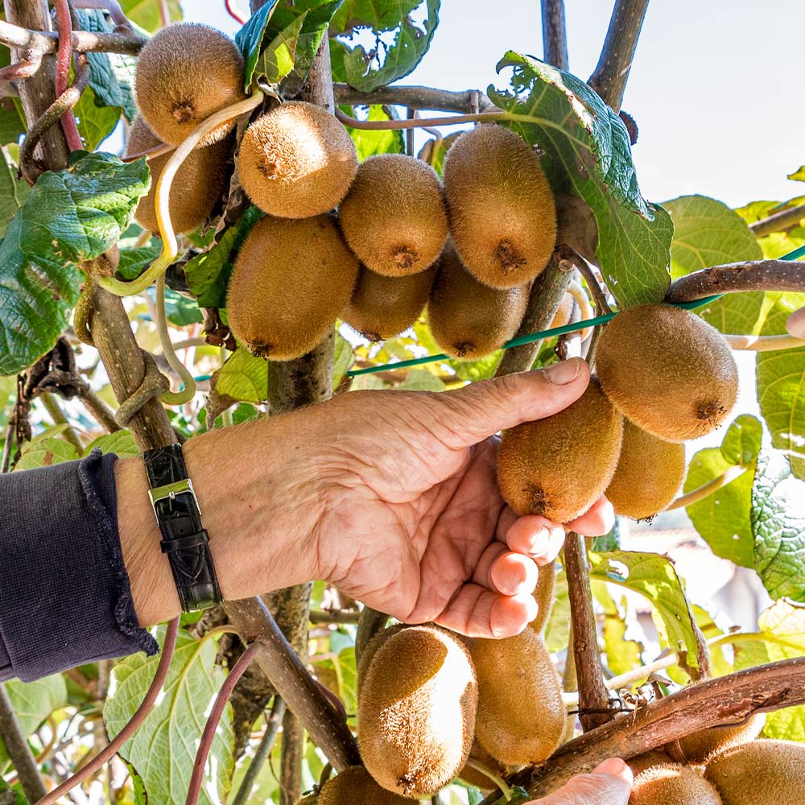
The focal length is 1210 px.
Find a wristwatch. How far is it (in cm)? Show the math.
Pixel: (181, 528)
Edge pixels: (160, 447), (204, 608)
Apparent size = √((204 - 160)² + (608 - 447)²) = 167 px
Real size ≈ 6.7 cm
Distance from the camera = focal length · real size / apparent size = 1210 · 6.7 / 167 = 48.5 cm
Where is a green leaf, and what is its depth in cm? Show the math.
Pixel: (592, 171)
Edge pixels: (510, 51), (662, 297)
Apparent size = √((662 - 510)² + (297 - 51)²) = 289 px
Real size ≈ 10.9 cm
Distance from the camera = focal length · real size / apparent size = 1210 · 10.9 / 289 = 45.6 cm
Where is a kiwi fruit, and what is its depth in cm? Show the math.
Pixel: (417, 712)
Edge pixels: (409, 797), (427, 626)
Apparent size = √((427 - 409)² + (797 - 626)²) = 172 px
Real size ≈ 6.6 cm
Distance from the camera = focal length · real size / apparent size = 1210 · 6.6 / 172 = 46.4 cm
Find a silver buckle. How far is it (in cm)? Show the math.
Pixel: (172, 493)
Edge pixels: (150, 498), (194, 489)
Apparent size = √((194 - 150)² + (498 - 489)²) = 45 px
Real size ≈ 1.8 cm
Distance from the camera = focal length · real size / apparent size = 1210 · 1.8 / 45 = 48.4 cm
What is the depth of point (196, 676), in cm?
60.4
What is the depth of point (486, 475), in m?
0.540
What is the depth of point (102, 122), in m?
0.590
